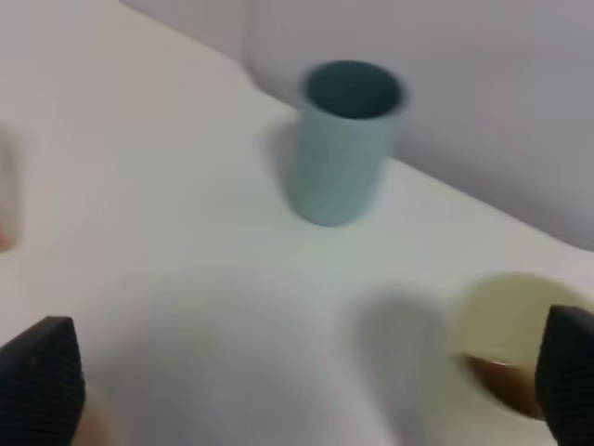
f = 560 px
What's the camera's distance to the point at 322,255?
40.0 centimeters
I'm checking: the point at 554,75 further than 49 centimeters from the camera?
no
From this vantage point, how far off is the point at 342,301?
37.2 centimeters
Roughly how far is the point at 322,255 from the point at 388,178 in the actual scene?
11.2 centimeters
Could you check if the point at 388,178 is closer to the camera than 20 centimeters?
no
